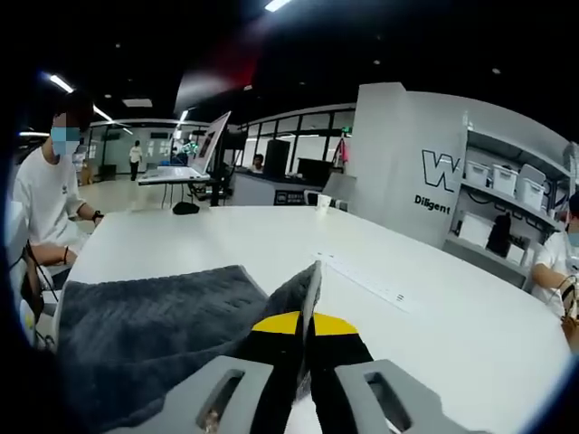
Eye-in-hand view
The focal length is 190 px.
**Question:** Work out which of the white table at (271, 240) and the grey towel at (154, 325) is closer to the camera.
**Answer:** grey towel

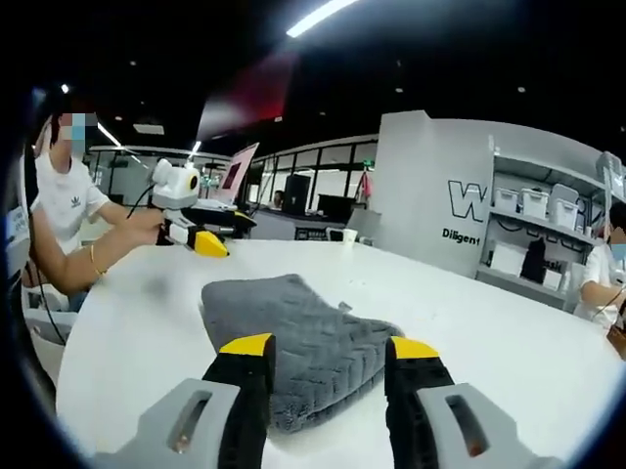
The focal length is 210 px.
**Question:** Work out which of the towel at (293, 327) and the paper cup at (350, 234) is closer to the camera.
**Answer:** towel

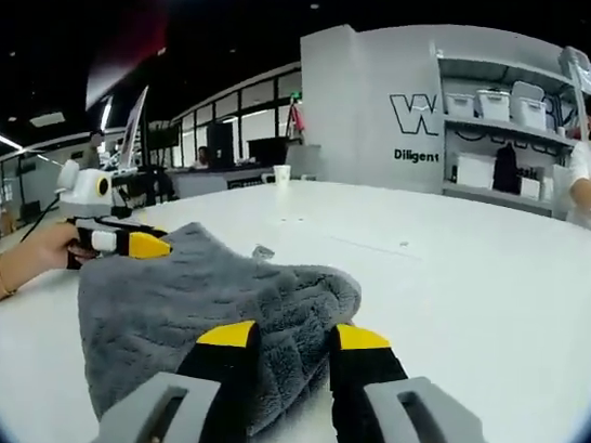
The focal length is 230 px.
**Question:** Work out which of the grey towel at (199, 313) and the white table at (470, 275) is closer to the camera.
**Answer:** grey towel

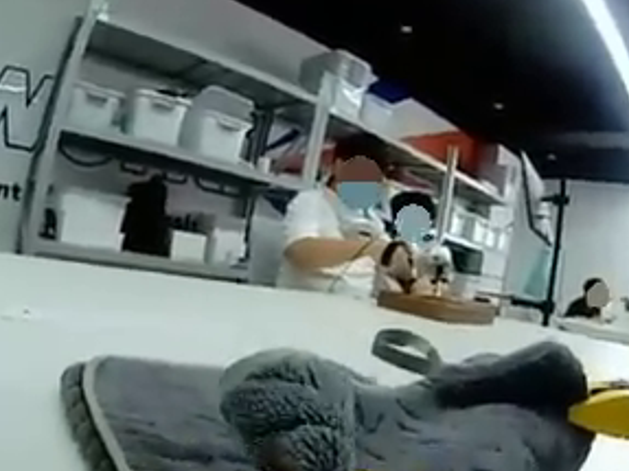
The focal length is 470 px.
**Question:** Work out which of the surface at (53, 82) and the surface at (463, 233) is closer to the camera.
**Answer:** surface at (53, 82)

